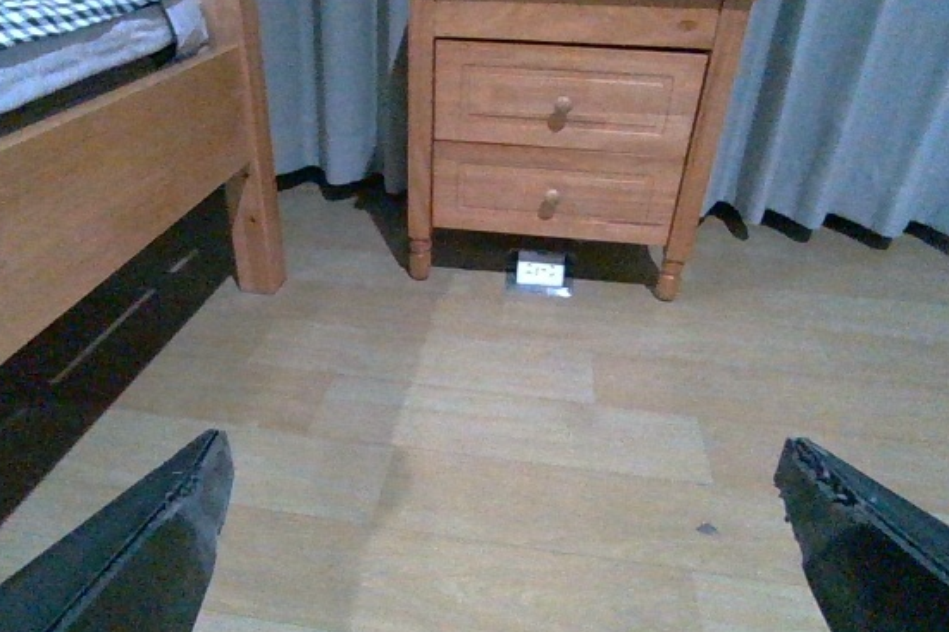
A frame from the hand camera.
1. the drawer at x=626, y=100, width
No need to be exact.
around 139 millimetres
2. If you measured the drawer at x=626, y=100 with a tape, what would you get along its longest side? No need to be exact.
around 369 millimetres
